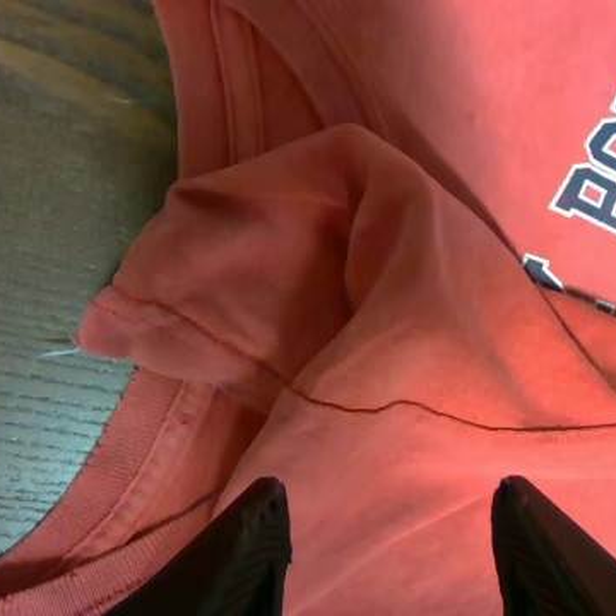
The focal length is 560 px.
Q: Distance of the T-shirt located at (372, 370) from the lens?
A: Relative to the camera, the T-shirt located at (372, 370) sits at a depth of 15.4 cm.
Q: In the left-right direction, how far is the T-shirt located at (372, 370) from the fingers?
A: The side-to-side move that centers the gripper on the T-shirt located at (372, 370) is 0.5 cm left.
